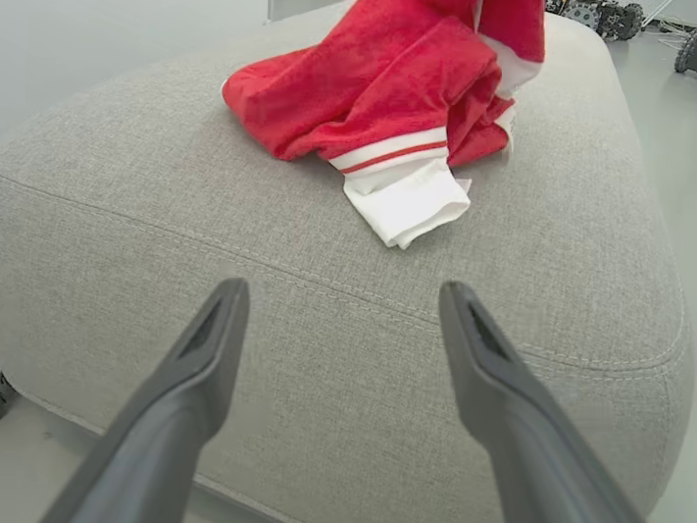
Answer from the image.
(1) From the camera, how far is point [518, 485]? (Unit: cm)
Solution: 6.9 centimeters
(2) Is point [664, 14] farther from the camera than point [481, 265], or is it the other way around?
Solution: point [664, 14]
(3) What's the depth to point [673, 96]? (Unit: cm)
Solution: 184.9 centimeters
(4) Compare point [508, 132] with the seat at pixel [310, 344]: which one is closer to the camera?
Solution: the seat at pixel [310, 344]
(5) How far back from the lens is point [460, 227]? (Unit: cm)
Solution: 28.9 centimeters
